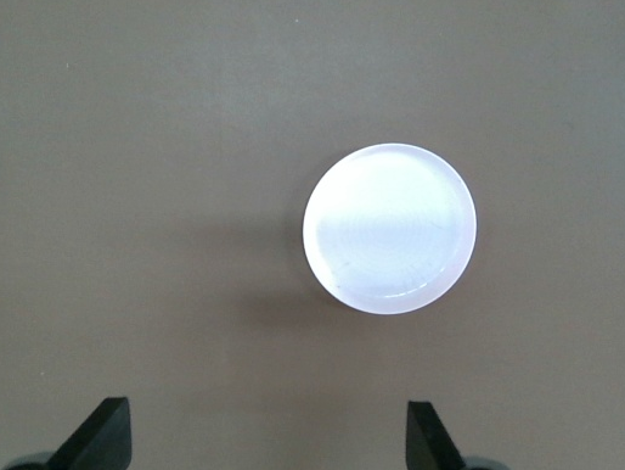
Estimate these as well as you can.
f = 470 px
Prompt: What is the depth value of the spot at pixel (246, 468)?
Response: approx. 57.3 centimeters

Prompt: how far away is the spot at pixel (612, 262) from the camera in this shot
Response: approx. 53.5 centimeters

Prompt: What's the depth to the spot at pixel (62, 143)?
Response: approx. 49.7 centimeters

